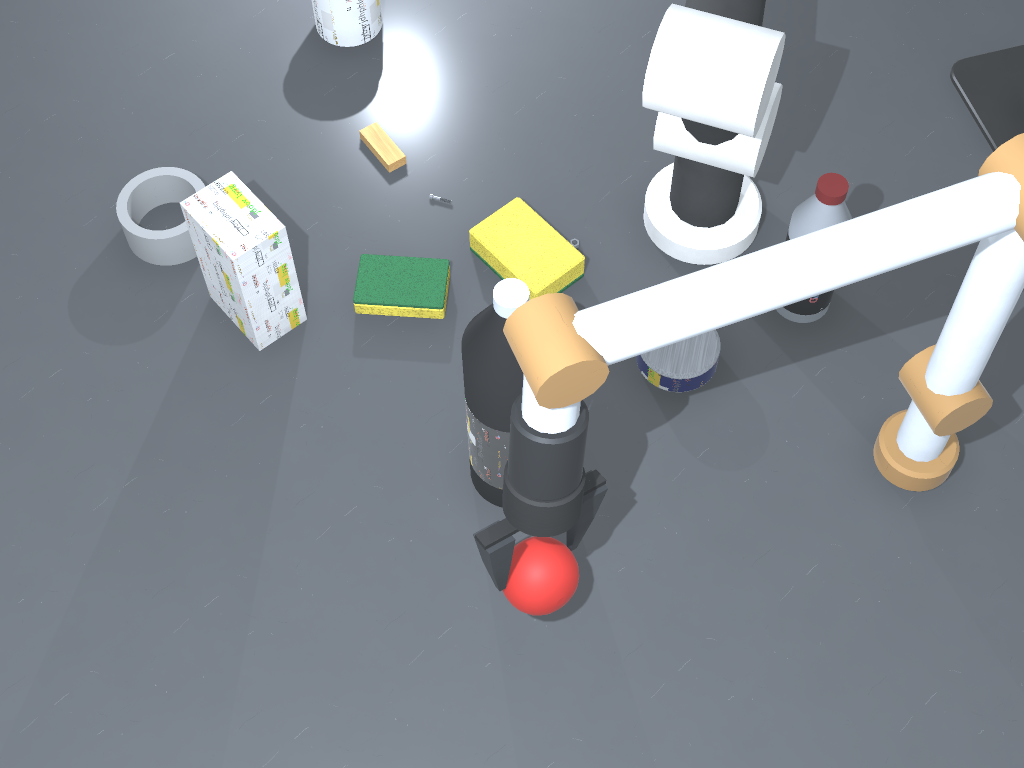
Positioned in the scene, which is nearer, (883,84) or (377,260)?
(377,260)

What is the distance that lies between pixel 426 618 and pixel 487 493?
137mm

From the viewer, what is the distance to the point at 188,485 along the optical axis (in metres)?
1.454

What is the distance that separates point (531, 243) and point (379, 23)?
0.388 meters

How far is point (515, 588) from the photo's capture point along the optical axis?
128.6 cm

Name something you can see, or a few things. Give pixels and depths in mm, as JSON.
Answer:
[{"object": "sponge", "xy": [526, 250], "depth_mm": 1555}]

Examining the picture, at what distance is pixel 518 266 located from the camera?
1.545 m

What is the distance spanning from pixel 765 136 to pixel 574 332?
47.6 cm

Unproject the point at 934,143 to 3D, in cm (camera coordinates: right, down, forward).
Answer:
(48.5, -27.6, 167.2)

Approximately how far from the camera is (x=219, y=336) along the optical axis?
60.82 inches

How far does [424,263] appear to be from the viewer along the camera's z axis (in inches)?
61.44

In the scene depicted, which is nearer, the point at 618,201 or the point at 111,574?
the point at 111,574

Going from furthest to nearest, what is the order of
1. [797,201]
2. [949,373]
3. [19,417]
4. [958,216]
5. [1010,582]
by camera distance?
1. [797,201]
2. [19,417]
3. [1010,582]
4. [949,373]
5. [958,216]

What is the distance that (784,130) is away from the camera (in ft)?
5.524

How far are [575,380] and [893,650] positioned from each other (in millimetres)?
484

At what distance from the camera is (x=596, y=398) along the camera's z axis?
1.501 metres

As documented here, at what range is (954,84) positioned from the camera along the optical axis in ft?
5.618

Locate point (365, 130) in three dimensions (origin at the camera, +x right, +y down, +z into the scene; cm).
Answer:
(-16.8, -29.1, 167.3)
